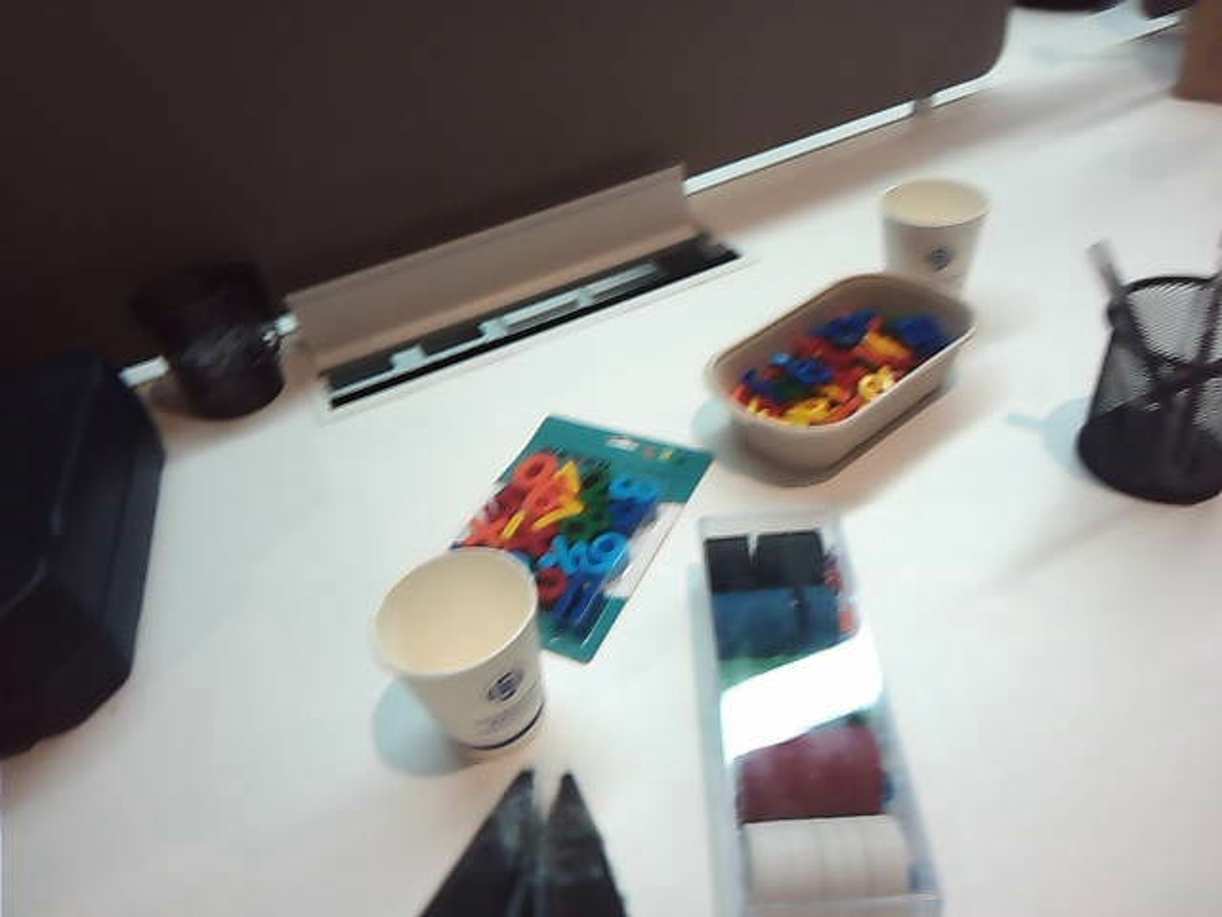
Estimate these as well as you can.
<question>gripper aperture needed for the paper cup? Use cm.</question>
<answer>Roughly 7.1 centimeters.</answer>
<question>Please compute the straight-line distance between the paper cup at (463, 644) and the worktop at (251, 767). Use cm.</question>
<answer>Roughly 12.2 centimeters.</answer>
